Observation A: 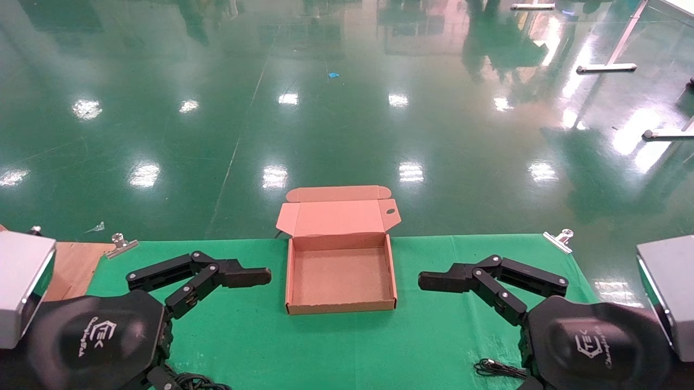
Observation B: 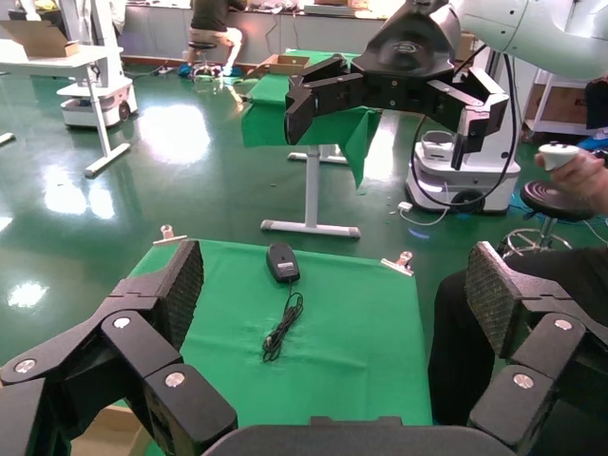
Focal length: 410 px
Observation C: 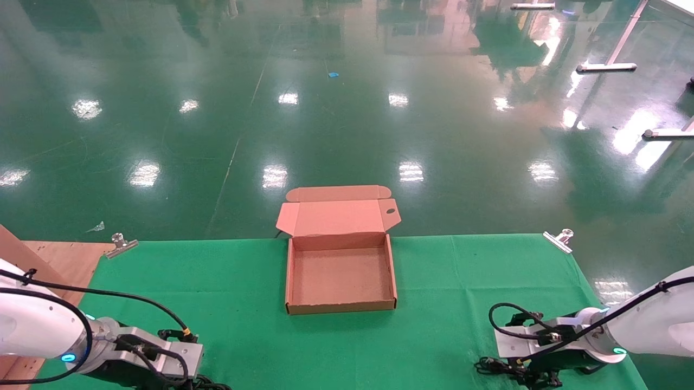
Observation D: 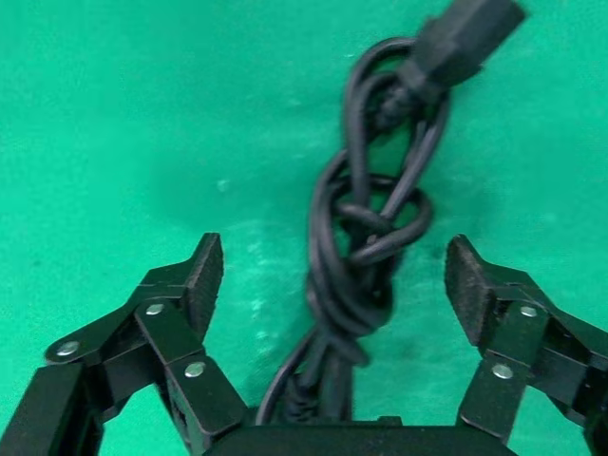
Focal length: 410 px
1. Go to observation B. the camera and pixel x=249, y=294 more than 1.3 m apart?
No.
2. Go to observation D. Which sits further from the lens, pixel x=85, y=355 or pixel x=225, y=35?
Pixel x=225, y=35.
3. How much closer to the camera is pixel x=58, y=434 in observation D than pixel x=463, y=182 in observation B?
2.184 m.
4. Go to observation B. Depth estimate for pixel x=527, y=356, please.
0.090 m.
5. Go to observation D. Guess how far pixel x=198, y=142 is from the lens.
0.177 m.
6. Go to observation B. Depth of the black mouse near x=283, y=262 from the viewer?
0.844 m.
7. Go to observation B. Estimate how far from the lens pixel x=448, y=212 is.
2.297 m.
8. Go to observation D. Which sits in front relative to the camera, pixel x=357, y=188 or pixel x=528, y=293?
Pixel x=528, y=293.
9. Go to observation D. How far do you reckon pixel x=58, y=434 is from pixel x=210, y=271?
0.074 m.
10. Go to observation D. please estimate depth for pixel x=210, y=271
0.146 m.
